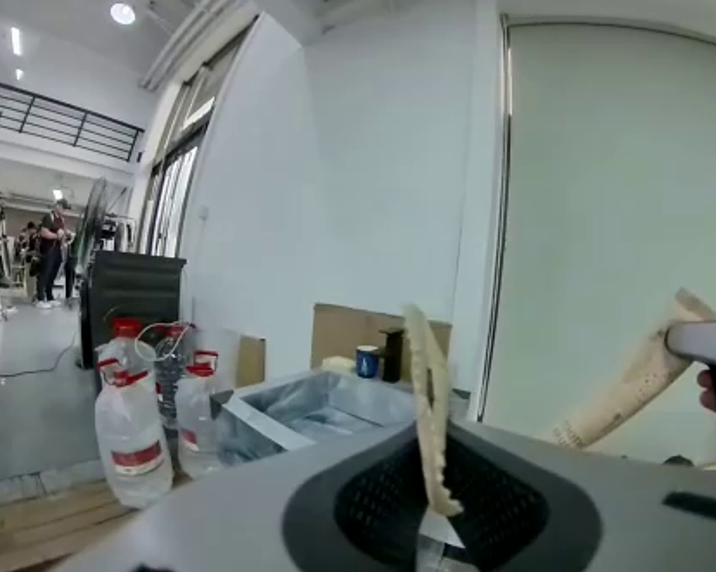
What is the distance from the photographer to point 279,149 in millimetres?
1480

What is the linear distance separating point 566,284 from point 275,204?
1442 mm

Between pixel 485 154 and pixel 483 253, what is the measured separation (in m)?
0.35

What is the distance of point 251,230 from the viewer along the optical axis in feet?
5.14

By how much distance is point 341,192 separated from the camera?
3.776 feet

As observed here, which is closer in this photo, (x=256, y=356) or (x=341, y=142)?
(x=341, y=142)

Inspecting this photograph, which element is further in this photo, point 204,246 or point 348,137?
point 204,246

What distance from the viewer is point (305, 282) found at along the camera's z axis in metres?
1.24

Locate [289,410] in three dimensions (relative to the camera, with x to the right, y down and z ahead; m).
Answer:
(-0.208, 0.353, 0.723)

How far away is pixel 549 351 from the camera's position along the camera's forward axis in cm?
72.7

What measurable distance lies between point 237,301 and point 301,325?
617 millimetres

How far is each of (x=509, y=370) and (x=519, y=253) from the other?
0.44 metres

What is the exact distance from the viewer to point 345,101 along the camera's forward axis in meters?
1.20

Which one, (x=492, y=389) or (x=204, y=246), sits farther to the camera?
(x=204, y=246)

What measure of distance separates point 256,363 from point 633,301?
67.53 inches

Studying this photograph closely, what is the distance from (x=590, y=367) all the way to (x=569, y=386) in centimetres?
10.2

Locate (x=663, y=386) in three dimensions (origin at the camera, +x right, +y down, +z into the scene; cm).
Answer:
(21.9, 7.6, 10.0)

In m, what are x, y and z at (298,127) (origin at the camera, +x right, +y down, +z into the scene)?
(-0.372, -0.895, 1.397)

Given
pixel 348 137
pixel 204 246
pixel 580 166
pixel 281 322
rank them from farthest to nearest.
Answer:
pixel 204 246, pixel 281 322, pixel 348 137, pixel 580 166

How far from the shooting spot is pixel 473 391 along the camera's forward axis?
71.5 centimetres

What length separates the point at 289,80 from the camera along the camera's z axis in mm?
1524

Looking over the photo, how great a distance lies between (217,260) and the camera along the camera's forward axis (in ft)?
6.01

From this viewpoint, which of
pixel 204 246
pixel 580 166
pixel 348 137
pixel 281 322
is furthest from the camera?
pixel 204 246
